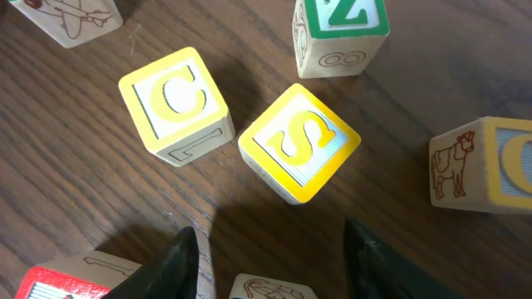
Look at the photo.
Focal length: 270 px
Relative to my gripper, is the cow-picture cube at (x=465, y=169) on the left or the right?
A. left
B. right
B
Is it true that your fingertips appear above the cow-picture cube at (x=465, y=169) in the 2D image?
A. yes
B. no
B
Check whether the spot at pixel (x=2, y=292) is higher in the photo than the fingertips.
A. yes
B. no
B
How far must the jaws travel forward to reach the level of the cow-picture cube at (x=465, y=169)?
11 mm
